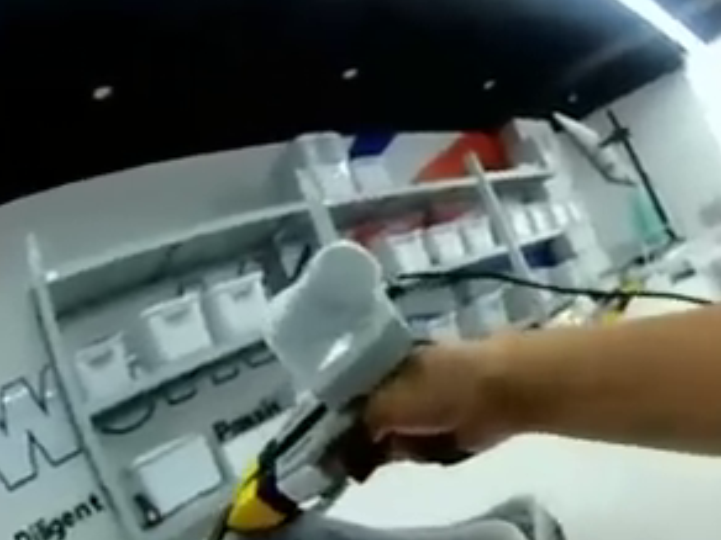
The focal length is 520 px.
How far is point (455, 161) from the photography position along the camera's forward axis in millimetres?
4740

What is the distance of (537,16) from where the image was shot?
3.46 m

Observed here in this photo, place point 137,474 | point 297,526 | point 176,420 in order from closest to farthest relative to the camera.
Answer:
point 297,526
point 137,474
point 176,420

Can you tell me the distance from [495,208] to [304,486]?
11.837 ft

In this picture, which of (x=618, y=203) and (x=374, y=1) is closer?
(x=374, y=1)

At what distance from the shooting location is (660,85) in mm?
4737

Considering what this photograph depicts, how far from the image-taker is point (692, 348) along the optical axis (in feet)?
0.72

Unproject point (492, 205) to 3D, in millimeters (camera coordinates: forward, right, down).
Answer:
(3706, 934, -474)

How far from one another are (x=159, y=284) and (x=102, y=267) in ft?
2.21

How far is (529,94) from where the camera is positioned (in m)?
4.74

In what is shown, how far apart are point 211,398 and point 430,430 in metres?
2.70

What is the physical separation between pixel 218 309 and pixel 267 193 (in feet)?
4.67

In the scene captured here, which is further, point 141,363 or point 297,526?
point 141,363

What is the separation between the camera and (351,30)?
9.856ft

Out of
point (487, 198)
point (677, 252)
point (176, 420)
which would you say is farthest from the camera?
point (487, 198)

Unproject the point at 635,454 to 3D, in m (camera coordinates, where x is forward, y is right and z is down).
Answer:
(0.396, 0.240, 0.163)

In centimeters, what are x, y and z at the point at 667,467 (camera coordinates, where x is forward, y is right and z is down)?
(33.9, 23.8, 15.4)

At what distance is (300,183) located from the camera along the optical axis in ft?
9.23

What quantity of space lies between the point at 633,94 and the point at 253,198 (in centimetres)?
416.8

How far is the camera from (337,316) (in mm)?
273

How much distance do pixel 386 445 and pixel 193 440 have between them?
2206 mm

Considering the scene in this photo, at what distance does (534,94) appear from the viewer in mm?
4764

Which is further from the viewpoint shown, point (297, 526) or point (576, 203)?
point (576, 203)
